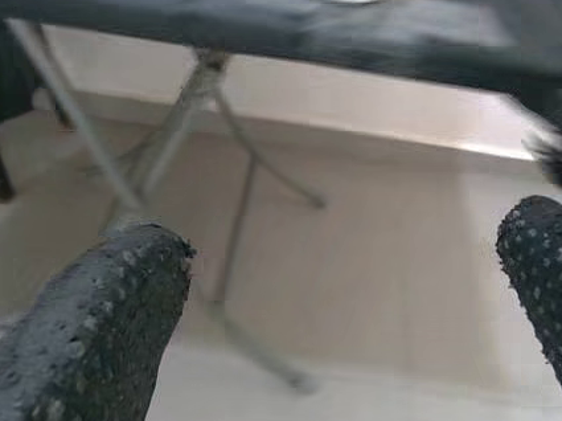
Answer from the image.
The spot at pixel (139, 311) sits 80 millimeters from the camera.
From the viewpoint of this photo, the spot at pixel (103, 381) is 69 millimeters away.
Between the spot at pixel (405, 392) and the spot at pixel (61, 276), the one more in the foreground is the spot at pixel (61, 276).
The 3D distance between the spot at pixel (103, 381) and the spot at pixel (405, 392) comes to 907 millimeters.
